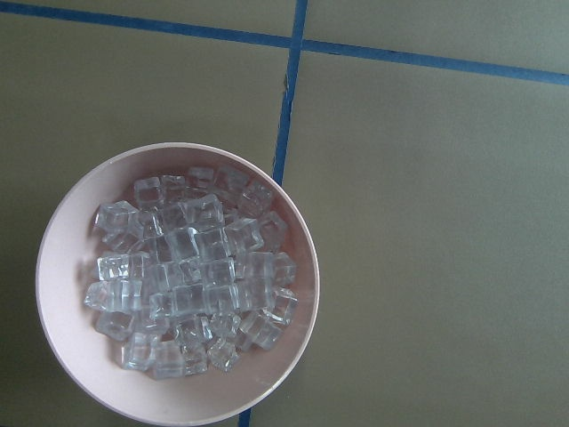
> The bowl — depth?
about 32.7 cm
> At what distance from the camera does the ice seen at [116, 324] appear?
about 33.6 cm
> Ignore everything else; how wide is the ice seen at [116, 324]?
about 2.9 cm
